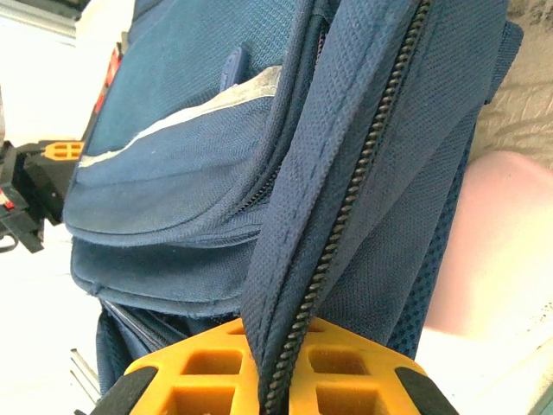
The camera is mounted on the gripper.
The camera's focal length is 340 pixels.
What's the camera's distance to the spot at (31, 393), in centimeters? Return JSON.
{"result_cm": 73.2}
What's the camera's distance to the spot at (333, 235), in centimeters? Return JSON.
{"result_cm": 6.2}
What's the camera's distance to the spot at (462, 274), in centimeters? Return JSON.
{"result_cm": 15.8}
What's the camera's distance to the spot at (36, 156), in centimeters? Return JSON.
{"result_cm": 28.7}
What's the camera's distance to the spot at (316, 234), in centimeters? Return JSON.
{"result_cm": 6.1}
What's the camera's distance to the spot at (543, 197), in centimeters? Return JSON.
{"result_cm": 13.7}
